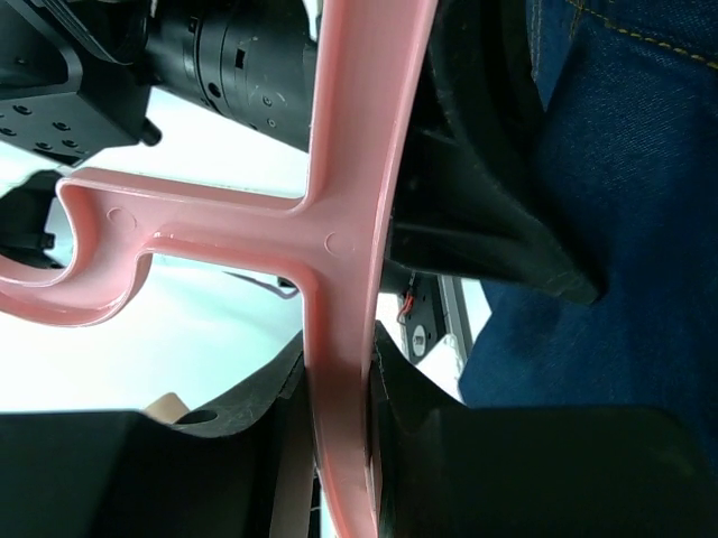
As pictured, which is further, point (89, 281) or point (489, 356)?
point (489, 356)

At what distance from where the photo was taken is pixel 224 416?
71mm

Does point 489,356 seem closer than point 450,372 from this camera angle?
Yes

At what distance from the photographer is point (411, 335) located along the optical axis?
467 mm

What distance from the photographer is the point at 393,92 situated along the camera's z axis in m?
0.076

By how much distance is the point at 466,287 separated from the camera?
36.5 centimetres

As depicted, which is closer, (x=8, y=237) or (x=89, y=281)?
(x=89, y=281)

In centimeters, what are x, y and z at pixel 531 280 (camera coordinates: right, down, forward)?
(6.5, 0.3, 16.9)

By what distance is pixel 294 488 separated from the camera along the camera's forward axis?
0.085 metres

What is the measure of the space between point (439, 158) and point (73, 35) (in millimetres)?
144

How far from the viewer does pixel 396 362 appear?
10.2cm

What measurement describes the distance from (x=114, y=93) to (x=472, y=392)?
215 mm

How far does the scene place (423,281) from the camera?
1.485ft

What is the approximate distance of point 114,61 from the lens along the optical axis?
0.174 metres

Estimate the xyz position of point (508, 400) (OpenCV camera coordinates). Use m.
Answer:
(0.067, 0.059, 0.202)

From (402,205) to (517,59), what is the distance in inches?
2.43

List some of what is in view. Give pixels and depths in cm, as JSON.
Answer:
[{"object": "hook", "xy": [102, 263], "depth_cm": 11.2}]

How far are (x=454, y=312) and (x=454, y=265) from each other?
0.695 feet
